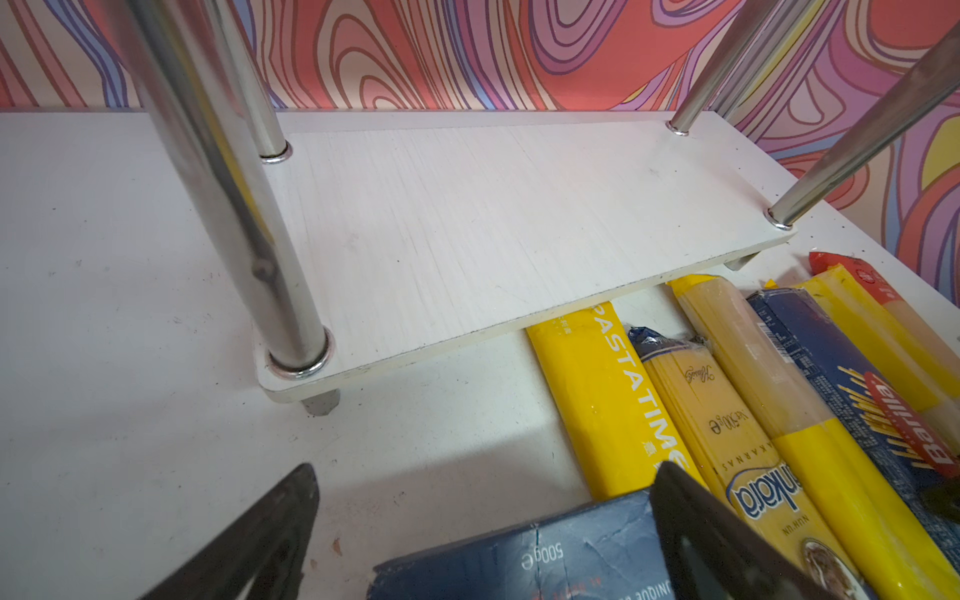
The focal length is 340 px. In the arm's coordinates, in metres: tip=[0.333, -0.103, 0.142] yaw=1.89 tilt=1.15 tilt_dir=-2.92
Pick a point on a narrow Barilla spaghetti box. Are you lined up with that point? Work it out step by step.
Narrow Barilla spaghetti box: pixel (838, 369)
Spot straight below the gripper: (431, 538)
Error right in the image ≈ 0.347 m
Error up in the image ≈ 0.117 m
Image right, in the arm's axes = (cos(yaw), sin(yaw)) = (cos(1.89), sin(1.89)) = (-0.314, 0.949)
Image up, in the arm's axes = (-sin(yaw), cos(yaw)) = (-0.949, -0.314)
Move = error right × image right + error up × image up = 0.347 × (-0.314, 0.949) + 0.117 × (-0.949, -0.314) = (-0.220, 0.293) m
Goal = tip + move = (0.333, -0.103) + (-0.220, 0.293) = (0.113, 0.190) m
Distance to move = √((-0.220)² + 0.293²) = 0.366 m
Lined up (within 0.02 m)? 0.366 ≥ 0.02, so no
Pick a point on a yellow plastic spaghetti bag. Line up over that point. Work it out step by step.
Yellow plastic spaghetti bag: pixel (621, 432)
Spot straight below the gripper: (431, 538)
Error right in the image ≈ 0.120 m
Error up in the image ≈ 0.054 m
Image right, in the arm's axes = (cos(yaw), sin(yaw)) = (cos(1.89), sin(1.89)) = (-0.314, 0.949)
Image up, in the arm's axes = (-sin(yaw), cos(yaw)) = (-0.949, -0.314)
Move = error right × image right + error up × image up = 0.120 × (-0.314, 0.949) + 0.054 × (-0.949, -0.314) = (-0.089, 0.097) m
Goal = tip + move = (0.333, -0.103) + (-0.089, 0.097) = (0.244, -0.006) m
Distance to move = √((-0.089)² + 0.097²) = 0.132 m
Already lined up (within 0.02 m)? 0.132 ≥ 0.02, so no
